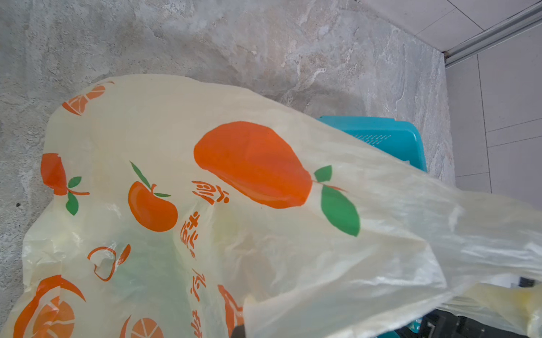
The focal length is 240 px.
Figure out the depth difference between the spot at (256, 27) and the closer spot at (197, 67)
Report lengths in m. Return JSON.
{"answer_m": 0.06}
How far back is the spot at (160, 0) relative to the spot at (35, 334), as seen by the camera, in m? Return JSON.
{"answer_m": 0.14}
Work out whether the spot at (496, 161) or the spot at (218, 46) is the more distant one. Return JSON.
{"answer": "spot at (496, 161)"}
